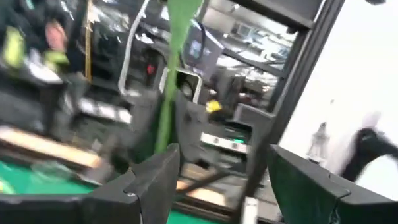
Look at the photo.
(1) what depth is the surface at column 154, row 206 at
Round it.
Solution: It's roughly 7 cm from the lens.
(2) Of the surface at column 333, row 132 and the surface at column 324, row 204, which sits deeper in the scene?
Solution: The more distant is the surface at column 333, row 132.
(3) Is the surface at column 319, row 51 or is the surface at column 187, row 144 the farther one from the camera?
Solution: It would be the surface at column 319, row 51.
(4) Check if the surface at column 381, row 207 is closer to camera than the surface at column 313, row 65.
Solution: Yes
